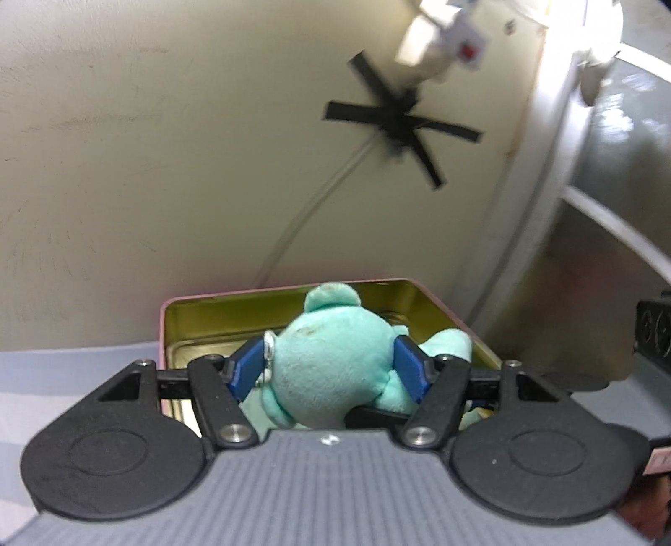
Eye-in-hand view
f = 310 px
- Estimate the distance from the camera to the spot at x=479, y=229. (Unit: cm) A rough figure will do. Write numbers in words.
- Forty-eight centimetres
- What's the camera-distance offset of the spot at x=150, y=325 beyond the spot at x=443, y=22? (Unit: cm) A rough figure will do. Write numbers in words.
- Twelve centimetres
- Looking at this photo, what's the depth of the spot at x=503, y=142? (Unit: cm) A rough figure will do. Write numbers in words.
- Thirty-eight centimetres
